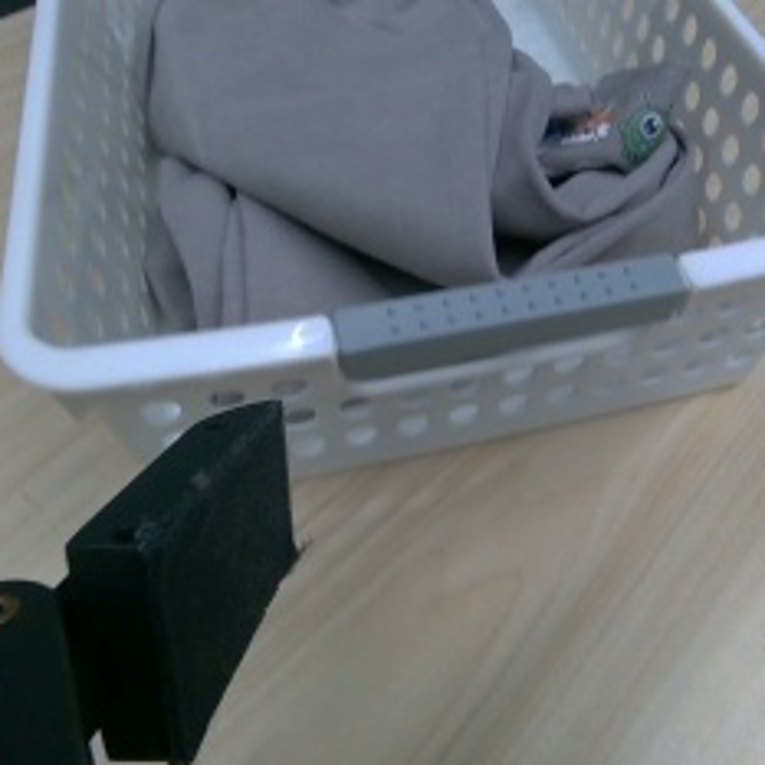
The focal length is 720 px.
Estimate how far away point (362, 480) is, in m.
0.221
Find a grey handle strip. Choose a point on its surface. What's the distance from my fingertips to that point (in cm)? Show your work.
Where the fingertips would meet: at (550, 441), depth ≈ 11.4 cm
Grey handle strip: at (510, 310), depth ≈ 15.4 cm
Forward = object depth − fingertip depth = 15.4 − 11.4 = 4.0 cm
Right of the fingertips ≈ -0.5 cm
Down from the fingertips ≈ -2.6 cm
Distance = √(forward² + right² + down²) = √(4.0² + (-0.5)² + (-2.6)²) = 4.8 cm
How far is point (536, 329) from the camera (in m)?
0.159
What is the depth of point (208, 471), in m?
0.076
